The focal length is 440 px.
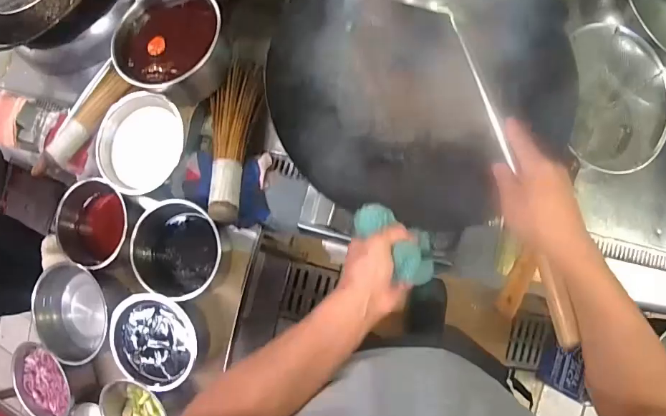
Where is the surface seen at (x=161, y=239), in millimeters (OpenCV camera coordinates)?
(-295, 57, 717)

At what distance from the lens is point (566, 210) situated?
40.4cm

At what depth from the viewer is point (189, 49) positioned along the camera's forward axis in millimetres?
669

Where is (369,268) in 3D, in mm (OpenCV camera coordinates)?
(40, 67, 484)

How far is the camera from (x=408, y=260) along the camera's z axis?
49.0 centimetres

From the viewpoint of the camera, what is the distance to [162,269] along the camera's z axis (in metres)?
0.74

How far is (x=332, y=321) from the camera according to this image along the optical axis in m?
0.46

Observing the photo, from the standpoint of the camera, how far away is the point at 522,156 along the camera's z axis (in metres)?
0.43

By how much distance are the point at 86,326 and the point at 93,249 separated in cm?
14.7

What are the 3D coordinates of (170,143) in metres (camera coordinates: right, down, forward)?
(-0.268, -0.103, 0.682)

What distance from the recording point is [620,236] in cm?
73.0

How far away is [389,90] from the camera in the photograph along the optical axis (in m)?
0.64

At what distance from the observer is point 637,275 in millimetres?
700
